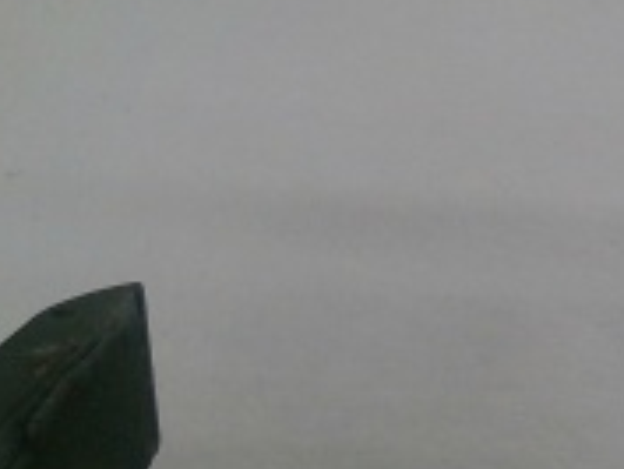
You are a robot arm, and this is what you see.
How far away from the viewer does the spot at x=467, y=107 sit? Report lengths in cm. About 19.3 cm.
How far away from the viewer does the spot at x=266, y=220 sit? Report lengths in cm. About 17.2 cm.
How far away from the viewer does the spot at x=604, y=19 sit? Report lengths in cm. About 21.5 cm.
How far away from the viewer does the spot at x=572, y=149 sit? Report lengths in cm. About 18.3 cm.
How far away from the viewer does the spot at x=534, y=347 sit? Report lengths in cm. About 14.8 cm.
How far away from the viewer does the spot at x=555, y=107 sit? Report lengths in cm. About 19.2 cm.
